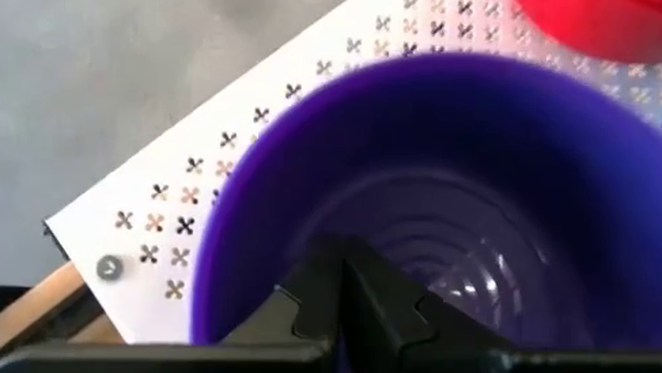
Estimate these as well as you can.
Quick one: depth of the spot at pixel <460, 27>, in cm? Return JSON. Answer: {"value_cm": 18.9}
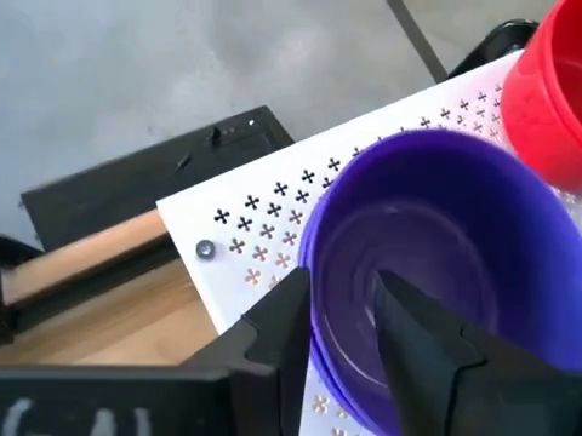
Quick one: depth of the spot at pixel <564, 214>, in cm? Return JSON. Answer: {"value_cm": 15.4}
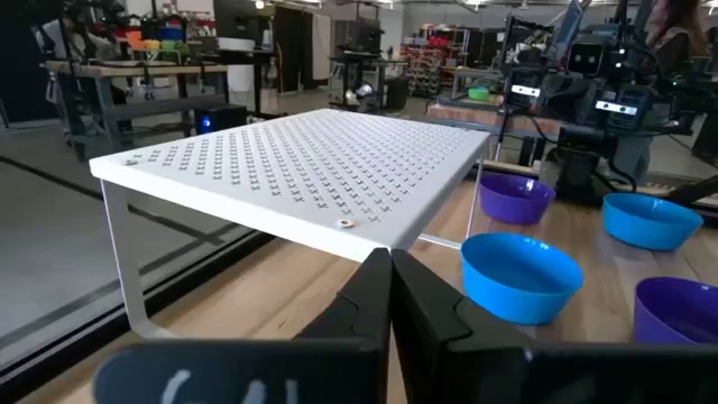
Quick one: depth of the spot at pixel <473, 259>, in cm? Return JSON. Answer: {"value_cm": 41.8}
